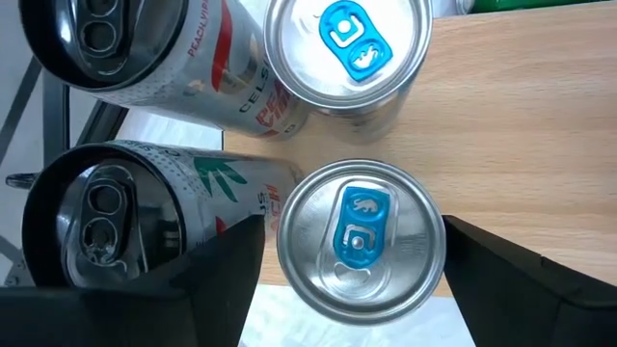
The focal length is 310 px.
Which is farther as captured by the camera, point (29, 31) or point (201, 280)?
point (29, 31)

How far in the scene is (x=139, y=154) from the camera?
8.6cm

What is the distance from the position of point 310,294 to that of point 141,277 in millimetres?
51

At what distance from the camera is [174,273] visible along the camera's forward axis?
65 mm

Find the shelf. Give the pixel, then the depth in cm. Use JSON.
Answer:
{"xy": [522, 125], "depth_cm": 20.5}

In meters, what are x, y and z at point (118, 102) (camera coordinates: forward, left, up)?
(0.096, 0.060, 0.023)

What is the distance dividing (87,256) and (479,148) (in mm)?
220

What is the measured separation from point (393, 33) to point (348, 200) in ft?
0.172

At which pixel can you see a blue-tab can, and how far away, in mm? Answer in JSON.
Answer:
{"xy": [360, 239], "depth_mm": 96}

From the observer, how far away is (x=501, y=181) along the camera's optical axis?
208 mm

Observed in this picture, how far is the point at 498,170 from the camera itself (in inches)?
8.19

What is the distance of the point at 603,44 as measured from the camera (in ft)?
0.640

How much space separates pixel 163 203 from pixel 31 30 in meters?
0.064

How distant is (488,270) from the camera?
0.075 meters

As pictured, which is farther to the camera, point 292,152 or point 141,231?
point 292,152

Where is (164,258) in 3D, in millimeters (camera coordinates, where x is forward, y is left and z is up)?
(87, 41, -23)

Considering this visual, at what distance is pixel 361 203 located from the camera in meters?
0.097

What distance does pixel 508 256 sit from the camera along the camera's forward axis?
0.072 metres
